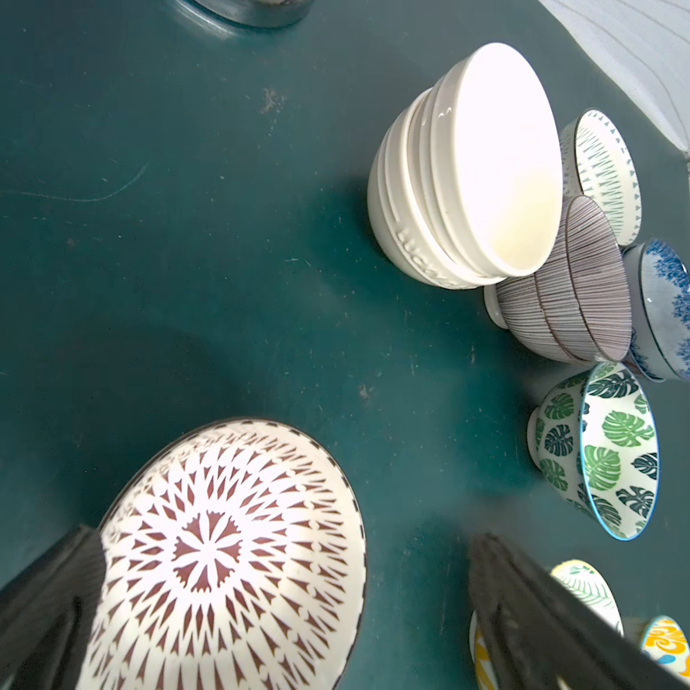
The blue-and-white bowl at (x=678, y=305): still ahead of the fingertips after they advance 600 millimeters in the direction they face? no
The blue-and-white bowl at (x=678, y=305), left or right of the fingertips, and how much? right 35.7 centimeters
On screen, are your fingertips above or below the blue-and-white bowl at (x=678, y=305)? below
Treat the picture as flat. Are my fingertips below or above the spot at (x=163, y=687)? above
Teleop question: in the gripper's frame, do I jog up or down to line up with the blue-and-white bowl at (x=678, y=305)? down
